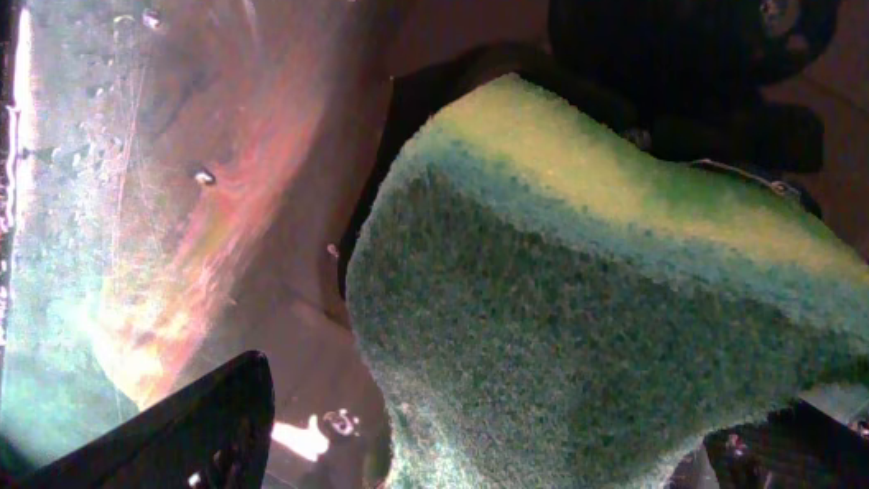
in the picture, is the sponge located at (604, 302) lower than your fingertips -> No.
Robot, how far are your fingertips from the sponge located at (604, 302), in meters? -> It measures 0.042 meters.
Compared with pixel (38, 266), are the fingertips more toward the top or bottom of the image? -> The fingertips are nearer the bottom of the image than pixel (38, 266).
